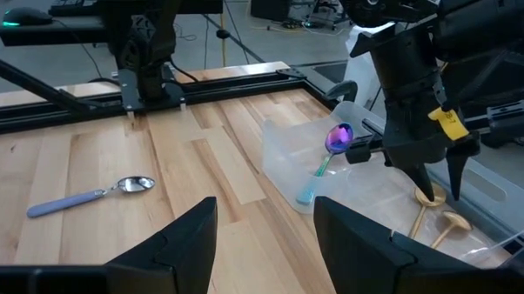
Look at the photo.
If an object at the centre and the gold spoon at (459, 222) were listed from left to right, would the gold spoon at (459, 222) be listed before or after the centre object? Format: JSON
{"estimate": "after"}
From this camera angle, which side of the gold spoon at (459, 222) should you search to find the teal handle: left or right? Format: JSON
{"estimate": "left"}
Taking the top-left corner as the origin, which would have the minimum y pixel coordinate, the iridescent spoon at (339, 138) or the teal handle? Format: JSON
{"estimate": "the iridescent spoon"}
